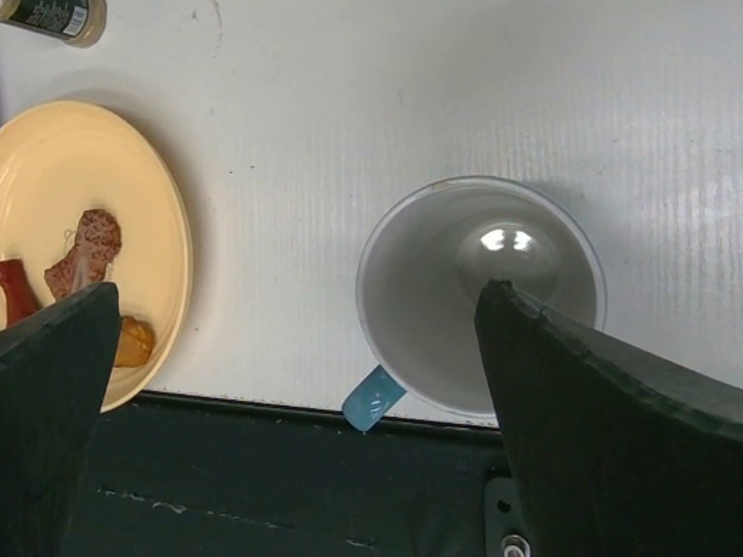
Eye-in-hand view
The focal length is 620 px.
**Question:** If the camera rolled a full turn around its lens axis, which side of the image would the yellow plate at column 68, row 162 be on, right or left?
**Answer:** left

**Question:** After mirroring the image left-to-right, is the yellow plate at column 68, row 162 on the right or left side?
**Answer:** right

